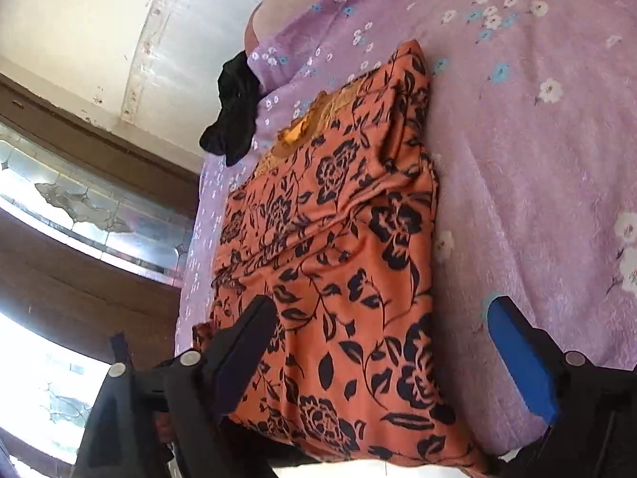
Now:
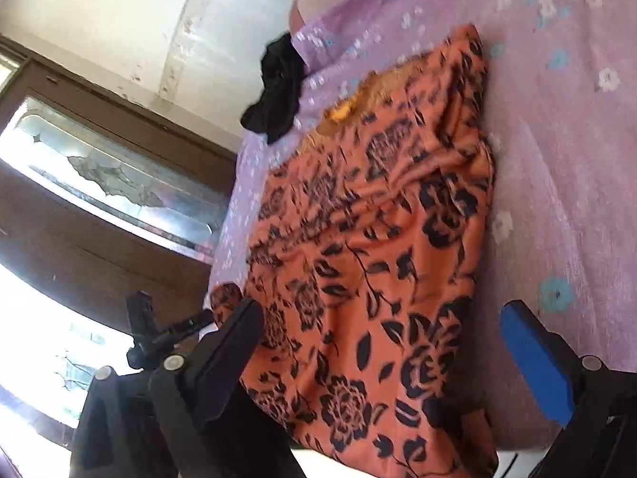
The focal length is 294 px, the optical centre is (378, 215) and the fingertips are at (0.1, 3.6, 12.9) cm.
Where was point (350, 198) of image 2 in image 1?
[303, 222]
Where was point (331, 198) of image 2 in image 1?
[286, 222]
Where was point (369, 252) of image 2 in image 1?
[323, 276]
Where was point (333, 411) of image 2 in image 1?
[312, 429]
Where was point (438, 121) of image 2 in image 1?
[381, 144]
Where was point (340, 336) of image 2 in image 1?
[302, 358]
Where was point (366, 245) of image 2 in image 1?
[319, 270]
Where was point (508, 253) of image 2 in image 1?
[450, 272]
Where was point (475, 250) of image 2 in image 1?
[426, 269]
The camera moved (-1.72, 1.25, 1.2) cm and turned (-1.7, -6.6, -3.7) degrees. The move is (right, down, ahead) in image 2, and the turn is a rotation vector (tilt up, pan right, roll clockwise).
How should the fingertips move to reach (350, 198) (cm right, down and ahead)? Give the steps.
Same point in image 1: (303, 222)
Lens distortion: too large to triangulate
Estimated depth ≈ 32.2 cm
Right of the camera = (x − centre x) × depth / focal length = (350 − 378) × 32.2 / 294 = -3.1 cm
Down from the camera = (y − centre y) × depth / focal length = (198 − 215) × 32.2 / 294 = -1.9 cm
Offset = (right, down, depth) − fingertips = (-3.1, -1.9, 32.2) − (0.1, 3.6, 12.9) = (-3.2, -5.5, 19.3) cm
Between the fingers? no
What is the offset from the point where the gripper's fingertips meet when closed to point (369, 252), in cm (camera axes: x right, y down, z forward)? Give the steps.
Same point in image 1: (323, 276)
Lens distortion: too large to triangulate
Estimated depth ≈ 26.3 cm
Right of the camera = (x − centre x) × depth / focal length = (369 − 378) × 26.3 / 294 = -0.8 cm
Down from the camera = (y − centre y) × depth / focal length = (252 − 215) × 26.3 / 294 = 3.3 cm
Offset = (right, down, depth) − fingertips = (-0.8, 3.3, 26.3) − (0.1, 3.6, 12.9) = (-0.9, -0.3, 13.4) cm
Between the fingers? no
